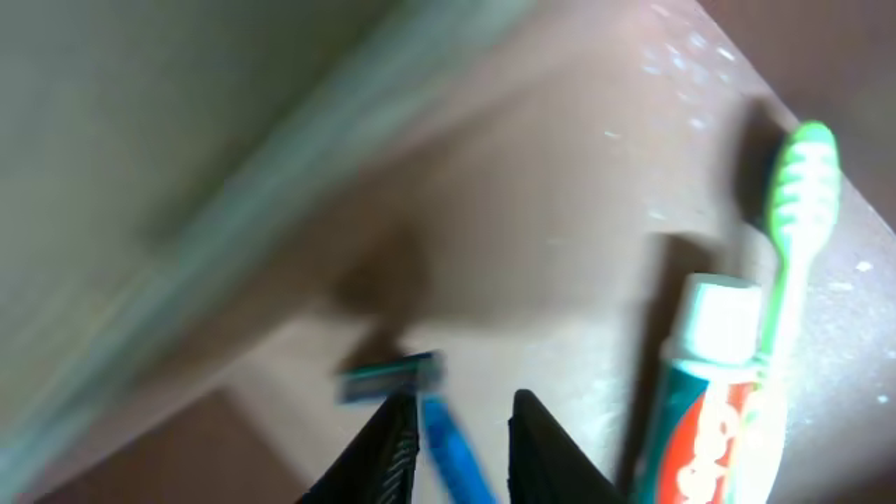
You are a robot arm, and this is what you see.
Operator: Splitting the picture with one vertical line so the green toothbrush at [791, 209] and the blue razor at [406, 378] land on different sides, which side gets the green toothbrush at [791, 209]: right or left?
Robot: right
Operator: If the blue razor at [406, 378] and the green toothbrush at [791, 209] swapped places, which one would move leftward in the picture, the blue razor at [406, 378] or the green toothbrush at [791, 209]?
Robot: the green toothbrush
